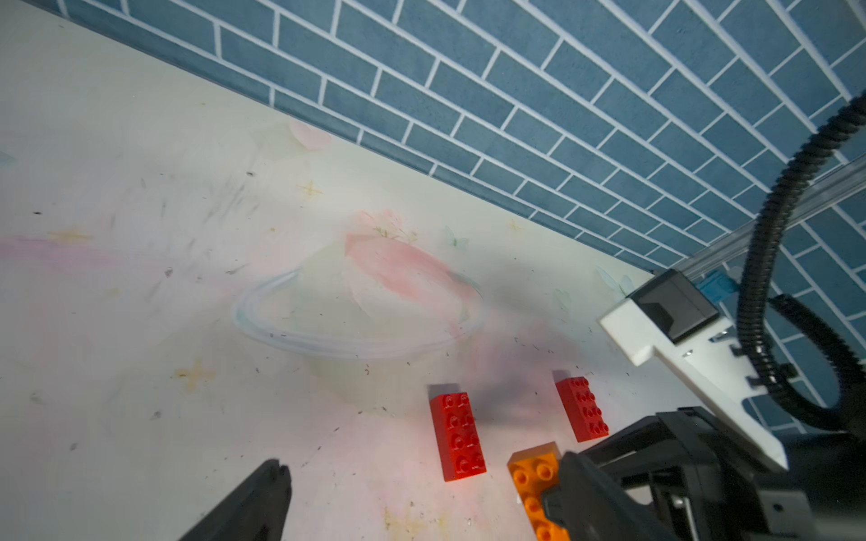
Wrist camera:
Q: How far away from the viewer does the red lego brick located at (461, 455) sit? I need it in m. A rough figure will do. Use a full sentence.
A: From the lens, the red lego brick located at (461, 455) is about 0.25 meters away.
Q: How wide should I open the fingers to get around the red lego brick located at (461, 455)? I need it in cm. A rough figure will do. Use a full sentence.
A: The width across the red lego brick located at (461, 455) works out to 3 centimeters.
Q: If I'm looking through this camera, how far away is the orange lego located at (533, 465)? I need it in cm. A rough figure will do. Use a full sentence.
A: The orange lego located at (533, 465) appears at a camera distance of 17 centimeters.
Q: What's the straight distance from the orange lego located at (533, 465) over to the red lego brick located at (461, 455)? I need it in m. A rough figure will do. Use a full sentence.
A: As the crow flies, the orange lego located at (533, 465) to the red lego brick located at (461, 455) is 0.09 meters.
